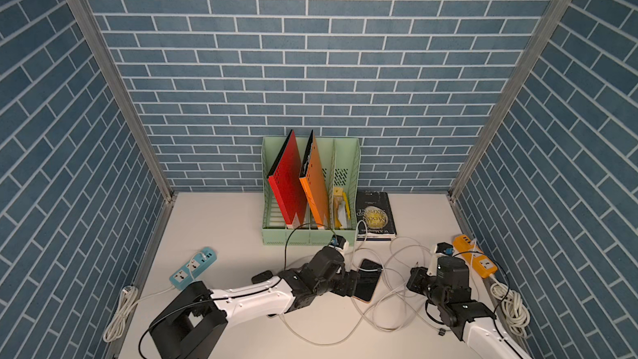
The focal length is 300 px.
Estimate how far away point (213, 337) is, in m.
0.455
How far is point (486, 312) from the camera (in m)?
0.604
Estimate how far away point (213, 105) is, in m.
0.980
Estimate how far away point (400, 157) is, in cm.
113.6
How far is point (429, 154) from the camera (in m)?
1.137
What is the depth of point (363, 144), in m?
1.093
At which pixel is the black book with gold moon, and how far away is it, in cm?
(373, 208), 115.1 cm
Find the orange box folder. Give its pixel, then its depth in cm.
(312, 179), 89.3 cm
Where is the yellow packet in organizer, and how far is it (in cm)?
(341, 210), 111.8 cm
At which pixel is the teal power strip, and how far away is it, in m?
(181, 277), 0.955 m
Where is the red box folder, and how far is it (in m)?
(286, 181), 0.860 m
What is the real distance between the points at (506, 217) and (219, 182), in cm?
104.5
